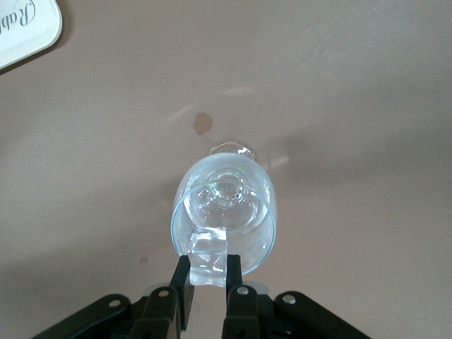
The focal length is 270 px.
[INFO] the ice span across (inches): 0.8
